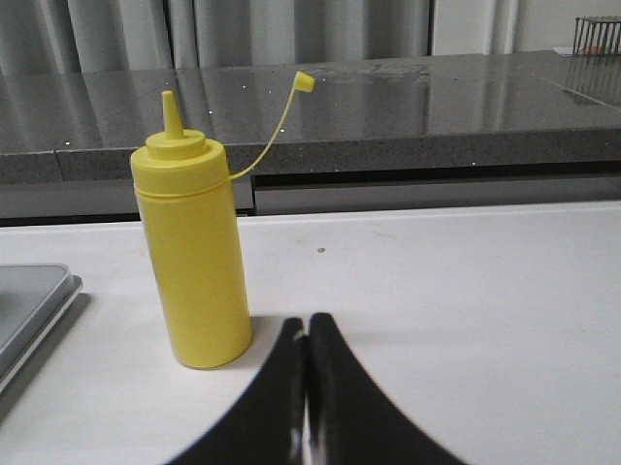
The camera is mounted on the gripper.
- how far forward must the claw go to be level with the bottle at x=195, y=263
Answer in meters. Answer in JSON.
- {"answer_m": 0.192}
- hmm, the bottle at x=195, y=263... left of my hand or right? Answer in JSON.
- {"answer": "left"}
